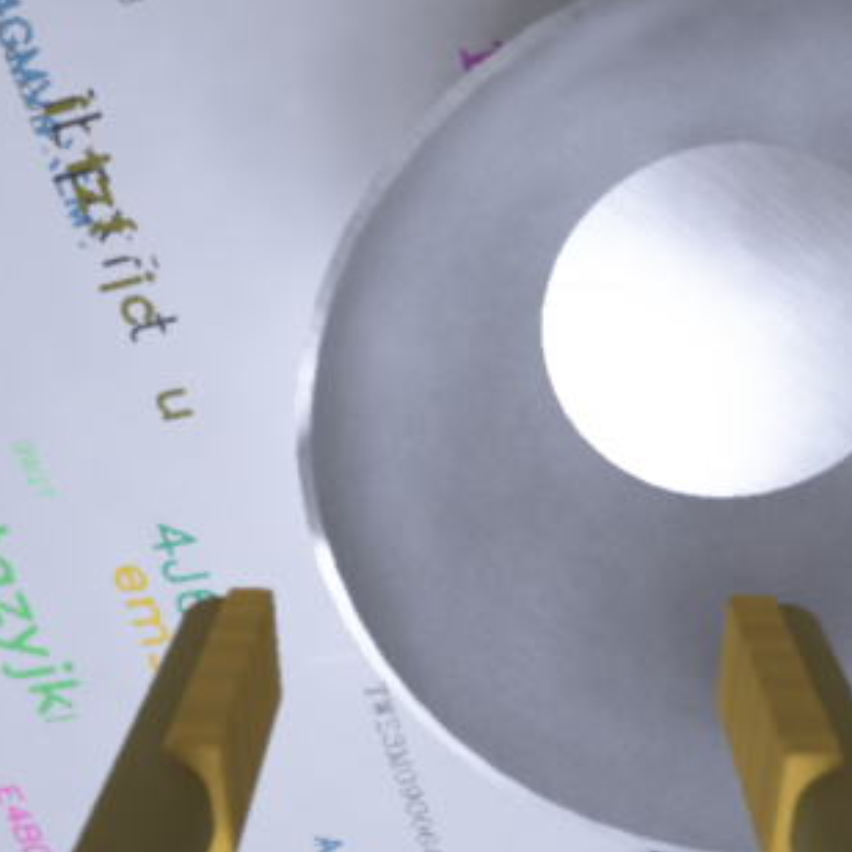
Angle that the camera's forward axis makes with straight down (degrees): 25
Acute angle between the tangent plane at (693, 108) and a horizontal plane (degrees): 46
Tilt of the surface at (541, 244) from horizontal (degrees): 45
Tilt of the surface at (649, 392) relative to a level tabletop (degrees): 0
